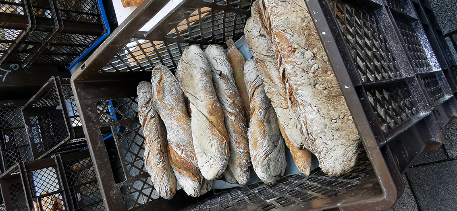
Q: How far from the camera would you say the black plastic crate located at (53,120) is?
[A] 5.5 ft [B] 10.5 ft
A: [A] 5.5 ft
